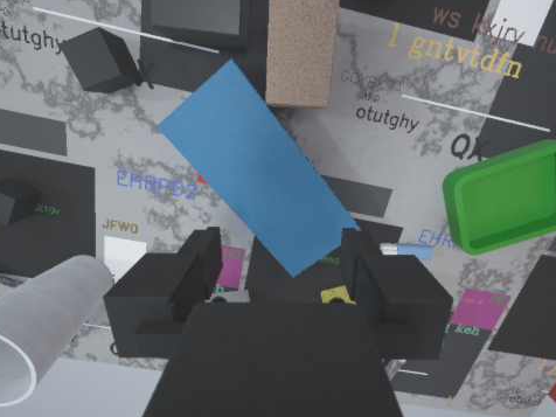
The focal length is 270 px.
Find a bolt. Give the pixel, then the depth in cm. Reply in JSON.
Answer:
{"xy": [1, 278], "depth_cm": 27.8}

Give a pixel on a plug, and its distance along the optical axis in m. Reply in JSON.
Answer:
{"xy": [408, 249], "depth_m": 0.263}

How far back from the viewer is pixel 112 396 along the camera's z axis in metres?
1.42

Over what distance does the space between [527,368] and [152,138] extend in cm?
50.9

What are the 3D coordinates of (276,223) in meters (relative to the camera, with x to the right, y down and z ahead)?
(-0.002, 0.013, 0.236)

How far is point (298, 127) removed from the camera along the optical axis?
23.6cm

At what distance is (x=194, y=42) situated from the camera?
0.21m

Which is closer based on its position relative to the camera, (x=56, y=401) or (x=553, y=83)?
(x=553, y=83)

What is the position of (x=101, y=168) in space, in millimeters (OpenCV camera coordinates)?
(-163, -37, 250)

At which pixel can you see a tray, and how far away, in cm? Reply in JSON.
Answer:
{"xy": [513, 196], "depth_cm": 25.3}

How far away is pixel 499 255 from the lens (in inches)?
10.96

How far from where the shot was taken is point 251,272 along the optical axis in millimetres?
286

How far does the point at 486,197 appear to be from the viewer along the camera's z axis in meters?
0.25

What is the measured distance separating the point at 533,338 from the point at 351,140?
33.2 centimetres

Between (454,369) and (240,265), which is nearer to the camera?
(240,265)

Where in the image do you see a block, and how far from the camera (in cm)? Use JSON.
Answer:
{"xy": [101, 61], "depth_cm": 19.1}

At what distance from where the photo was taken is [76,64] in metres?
0.19

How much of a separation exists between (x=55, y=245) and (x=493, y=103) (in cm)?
43.7

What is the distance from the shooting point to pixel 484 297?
0.972ft

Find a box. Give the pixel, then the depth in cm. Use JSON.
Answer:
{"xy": [258, 169], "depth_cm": 22.0}

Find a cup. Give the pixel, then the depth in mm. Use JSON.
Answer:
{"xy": [39, 325], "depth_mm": 198}

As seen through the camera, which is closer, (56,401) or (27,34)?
(27,34)

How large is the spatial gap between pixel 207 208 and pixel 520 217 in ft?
1.02
